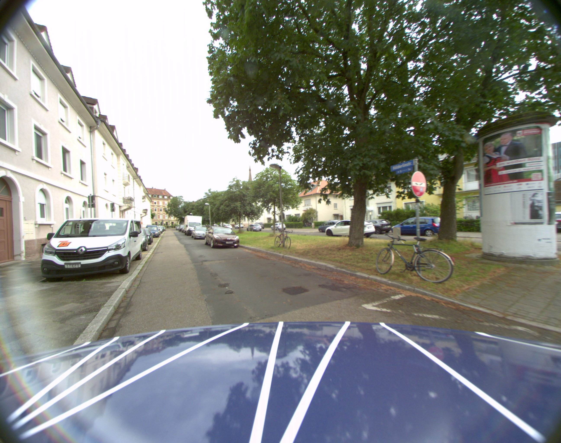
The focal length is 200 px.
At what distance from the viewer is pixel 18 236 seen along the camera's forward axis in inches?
322

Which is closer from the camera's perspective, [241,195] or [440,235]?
[440,235]

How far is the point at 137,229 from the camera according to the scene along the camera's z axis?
896 centimetres

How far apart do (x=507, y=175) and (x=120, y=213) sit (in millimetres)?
31863

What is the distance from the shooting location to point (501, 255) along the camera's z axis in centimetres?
557

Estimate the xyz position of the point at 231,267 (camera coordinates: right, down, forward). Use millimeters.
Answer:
(-1940, 1666, 7578)

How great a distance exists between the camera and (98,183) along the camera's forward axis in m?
16.9

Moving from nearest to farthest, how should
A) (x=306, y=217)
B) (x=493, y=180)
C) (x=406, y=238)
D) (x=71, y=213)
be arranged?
1. (x=493, y=180)
2. (x=71, y=213)
3. (x=406, y=238)
4. (x=306, y=217)

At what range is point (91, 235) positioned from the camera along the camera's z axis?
23.9ft

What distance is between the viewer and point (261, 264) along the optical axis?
793 cm

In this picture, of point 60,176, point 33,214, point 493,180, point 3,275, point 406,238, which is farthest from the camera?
point 406,238

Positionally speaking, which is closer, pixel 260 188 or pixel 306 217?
pixel 260 188

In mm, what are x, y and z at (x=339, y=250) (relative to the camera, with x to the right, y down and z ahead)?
(2554, 1172, 8706)

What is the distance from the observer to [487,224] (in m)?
5.86

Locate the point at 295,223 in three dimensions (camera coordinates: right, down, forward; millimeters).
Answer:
(2939, -86, 40518)

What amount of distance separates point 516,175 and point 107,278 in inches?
494

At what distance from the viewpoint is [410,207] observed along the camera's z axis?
79.4ft

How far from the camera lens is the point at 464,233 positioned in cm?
1677

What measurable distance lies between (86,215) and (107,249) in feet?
44.1

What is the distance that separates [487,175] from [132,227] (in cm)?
1237

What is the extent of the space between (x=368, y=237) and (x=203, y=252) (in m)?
13.2

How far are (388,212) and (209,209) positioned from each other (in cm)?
2681

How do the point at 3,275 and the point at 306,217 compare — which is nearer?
the point at 3,275
